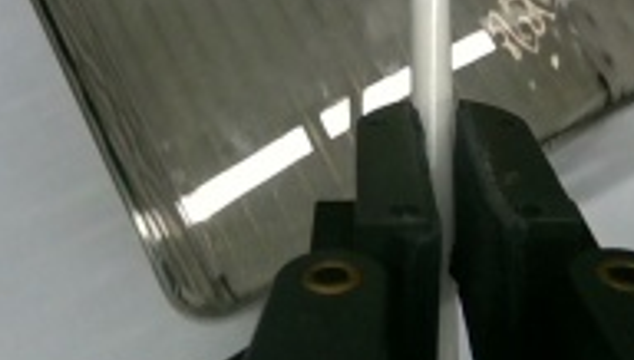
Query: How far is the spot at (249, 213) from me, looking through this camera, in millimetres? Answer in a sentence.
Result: It's roughly 241mm from the lens.
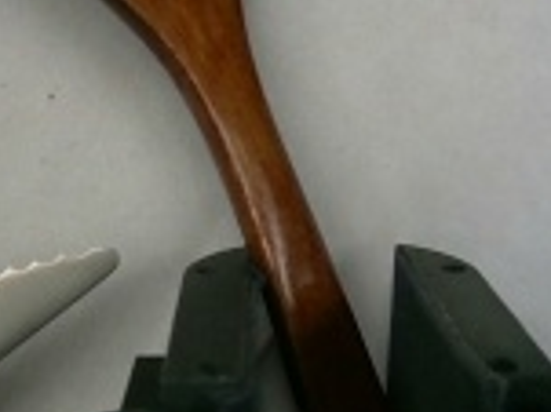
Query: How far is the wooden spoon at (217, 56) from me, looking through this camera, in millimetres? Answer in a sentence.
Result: It's roughly 95mm from the lens.
